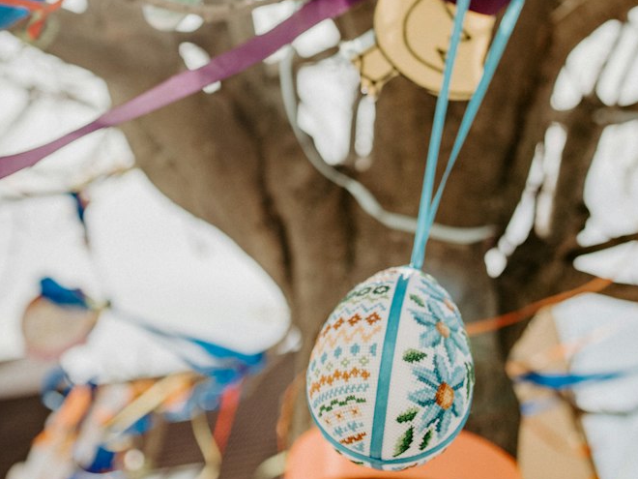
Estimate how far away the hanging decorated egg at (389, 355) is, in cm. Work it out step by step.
Endpoints: (390, 268), (389, 470)
Actual size ≈ 7.6 cm
Size in pixels = sqrt((390 - 389)^2 + (470 - 268)^2) = 202 px
Focal length ≈ 1340 px
Depth = focal length * actual size / size in pixels = 1340 * 7.6 / 202 = 50.4 cm
